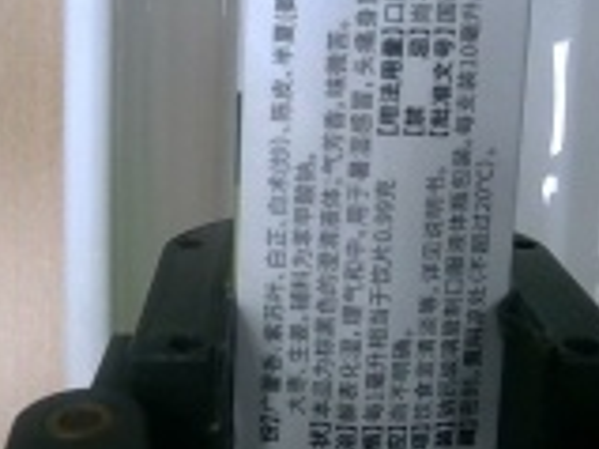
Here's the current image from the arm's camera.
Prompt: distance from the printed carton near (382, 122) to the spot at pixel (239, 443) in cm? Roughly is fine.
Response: 4

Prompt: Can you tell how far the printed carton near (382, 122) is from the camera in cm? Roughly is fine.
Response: 8

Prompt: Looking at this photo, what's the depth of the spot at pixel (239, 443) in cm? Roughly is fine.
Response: 9

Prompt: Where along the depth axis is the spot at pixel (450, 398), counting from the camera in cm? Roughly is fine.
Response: 9

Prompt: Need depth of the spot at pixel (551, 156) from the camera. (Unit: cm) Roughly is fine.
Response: 26

